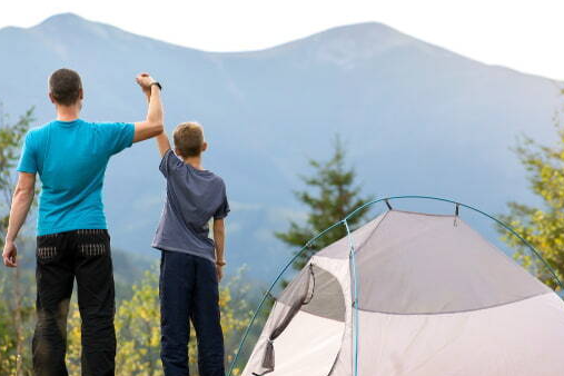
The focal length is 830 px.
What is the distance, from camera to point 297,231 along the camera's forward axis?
1098 inches

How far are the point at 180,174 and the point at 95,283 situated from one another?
3.23 ft

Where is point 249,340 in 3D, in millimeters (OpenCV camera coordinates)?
(-1557, 7415, 40478)

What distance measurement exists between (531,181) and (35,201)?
34.5 feet

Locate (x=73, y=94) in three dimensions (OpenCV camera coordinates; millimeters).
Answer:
(-1290, -584, 5225)

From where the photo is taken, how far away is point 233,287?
2705 cm

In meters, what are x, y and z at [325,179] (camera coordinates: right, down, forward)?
(1.47, -0.28, 28.07)

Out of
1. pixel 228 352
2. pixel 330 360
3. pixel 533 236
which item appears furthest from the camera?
pixel 228 352

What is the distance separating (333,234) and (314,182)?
6.99 feet

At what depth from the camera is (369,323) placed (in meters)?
6.45

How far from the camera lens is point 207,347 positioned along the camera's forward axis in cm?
586

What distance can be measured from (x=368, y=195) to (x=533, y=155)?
13131 millimetres

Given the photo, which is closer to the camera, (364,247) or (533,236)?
(364,247)

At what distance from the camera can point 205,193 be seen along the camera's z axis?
18.9 feet

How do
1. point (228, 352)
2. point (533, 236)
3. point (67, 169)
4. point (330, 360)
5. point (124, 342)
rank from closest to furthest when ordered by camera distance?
point (67, 169), point (330, 360), point (533, 236), point (124, 342), point (228, 352)

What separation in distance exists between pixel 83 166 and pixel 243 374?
286cm

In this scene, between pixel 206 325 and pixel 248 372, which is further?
pixel 248 372

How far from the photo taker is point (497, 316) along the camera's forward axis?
263 inches

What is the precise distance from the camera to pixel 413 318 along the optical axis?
6552 mm

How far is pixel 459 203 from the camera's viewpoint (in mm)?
7125

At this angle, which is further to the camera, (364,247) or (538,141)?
(538,141)

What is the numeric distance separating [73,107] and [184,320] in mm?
1639

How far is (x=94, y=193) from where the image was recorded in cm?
523
